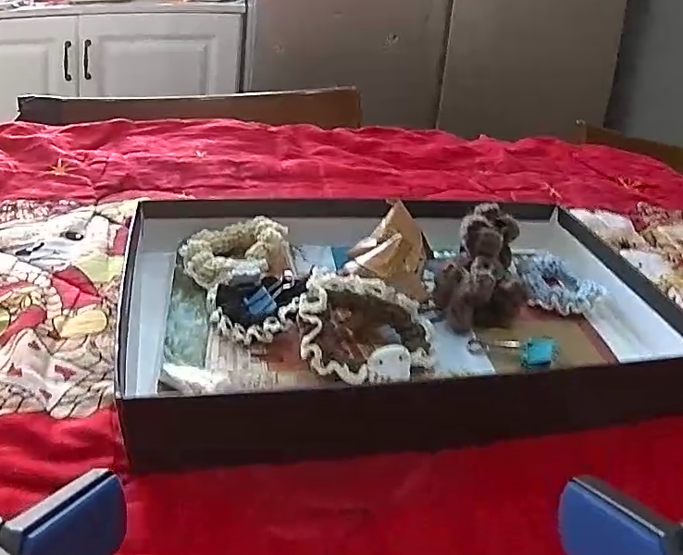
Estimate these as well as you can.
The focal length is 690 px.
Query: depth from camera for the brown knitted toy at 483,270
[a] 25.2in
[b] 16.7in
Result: [b] 16.7in
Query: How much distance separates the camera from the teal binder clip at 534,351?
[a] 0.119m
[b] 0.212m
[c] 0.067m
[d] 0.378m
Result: [d] 0.378m
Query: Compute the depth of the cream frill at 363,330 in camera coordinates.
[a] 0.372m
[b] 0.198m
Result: [a] 0.372m
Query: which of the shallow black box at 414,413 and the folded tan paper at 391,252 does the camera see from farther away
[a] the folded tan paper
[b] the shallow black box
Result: [a] the folded tan paper
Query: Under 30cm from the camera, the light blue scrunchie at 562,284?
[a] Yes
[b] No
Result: [b] No
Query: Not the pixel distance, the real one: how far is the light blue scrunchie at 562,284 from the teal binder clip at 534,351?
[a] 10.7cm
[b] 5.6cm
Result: [a] 10.7cm
